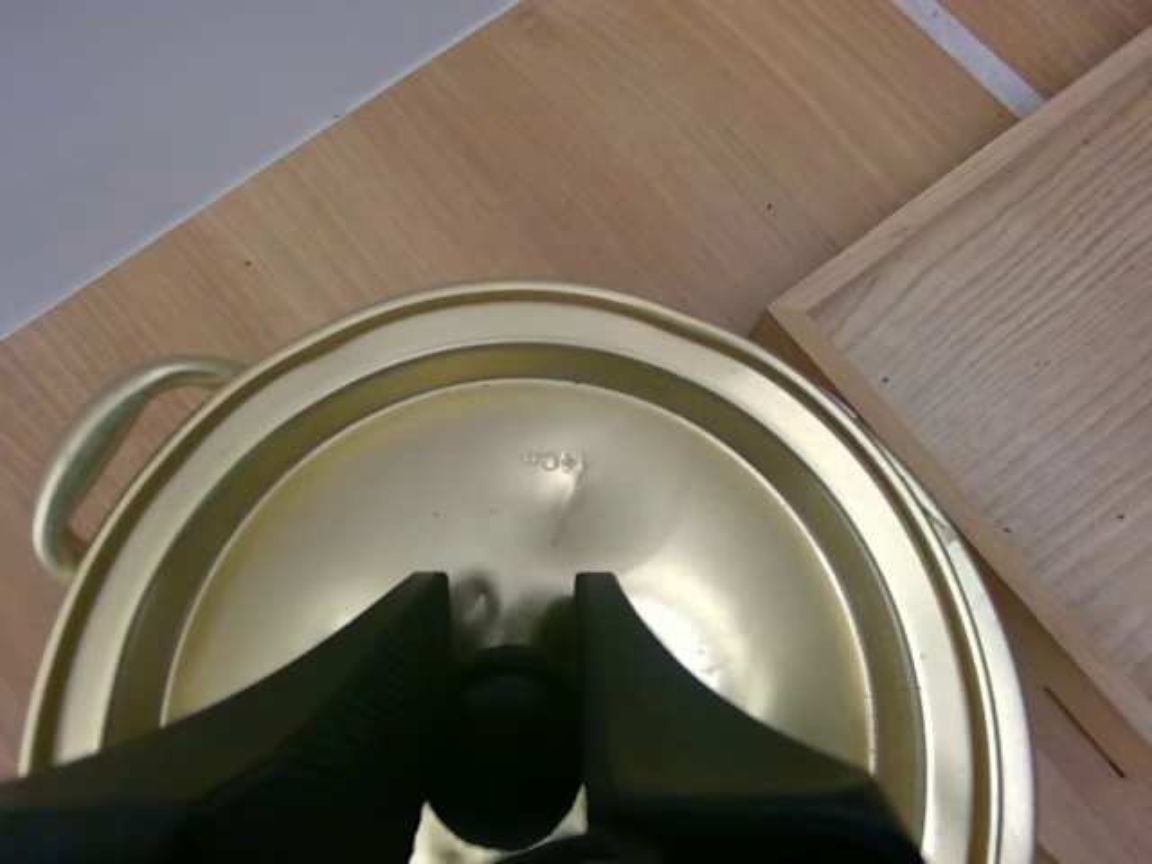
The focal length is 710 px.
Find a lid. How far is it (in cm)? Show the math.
Position in the image: (510, 440)
Opposite edges: (118, 509), (978, 597)
Size in the image = √((978 - 118)² + (597 - 509)²) = 864 px
Real size ≈ 16.2 cm
Distance from the camera = focal length · real size / size in the image = 710 · 16.2 / 864 = 13.3 cm
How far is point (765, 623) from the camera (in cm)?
13.4
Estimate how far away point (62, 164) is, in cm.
24.1
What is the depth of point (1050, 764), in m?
0.19
